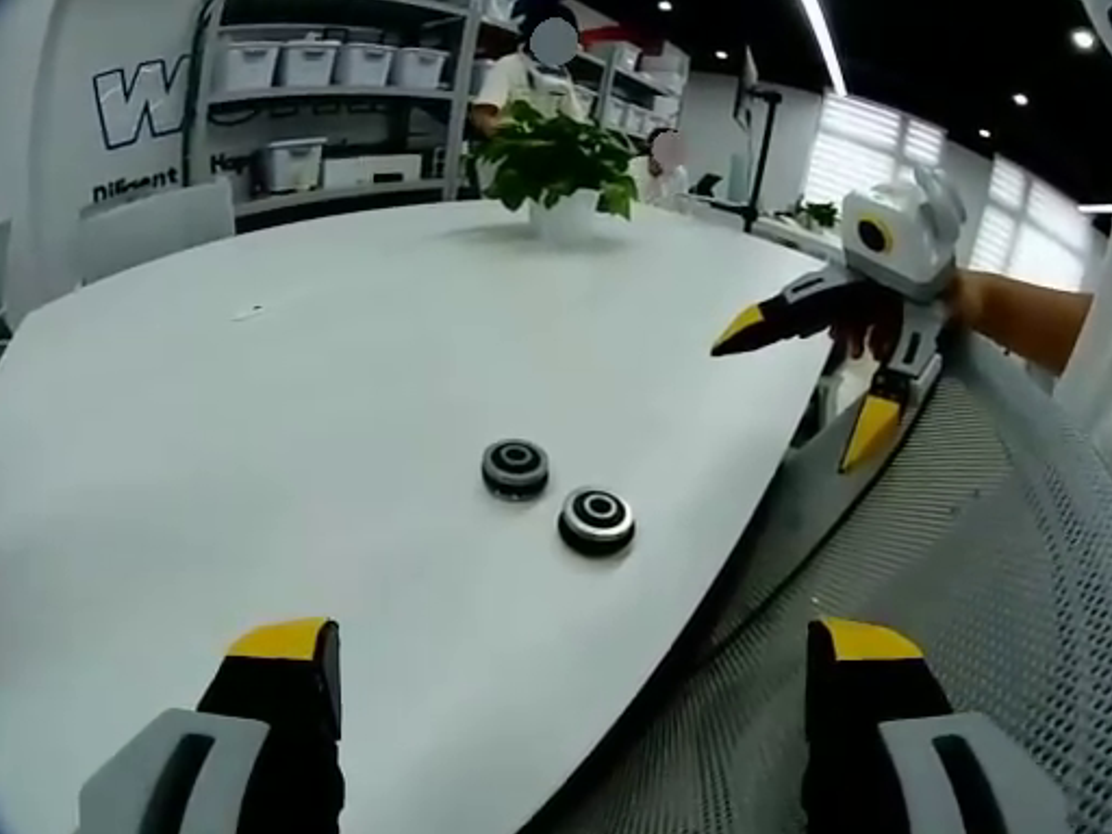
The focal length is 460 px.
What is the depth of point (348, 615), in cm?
18.9
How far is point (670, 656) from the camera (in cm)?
21.6
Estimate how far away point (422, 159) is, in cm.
236.7
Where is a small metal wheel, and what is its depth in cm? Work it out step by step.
Location: (594, 522)
Opposite edges: (559, 522), (633, 522)
Size in the image = 633 - 559 = 74 px
Actual size ≈ 4.3 cm
Distance from the camera = focal length · actual size / size in the image = 460 · 4.3 / 74 = 26.7 cm
